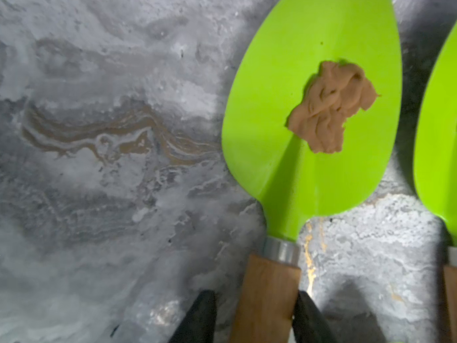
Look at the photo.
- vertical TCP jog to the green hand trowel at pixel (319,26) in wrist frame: 10 cm up
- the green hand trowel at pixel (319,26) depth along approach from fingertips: 4 cm
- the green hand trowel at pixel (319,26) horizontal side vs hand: right
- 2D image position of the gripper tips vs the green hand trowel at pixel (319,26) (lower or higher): lower
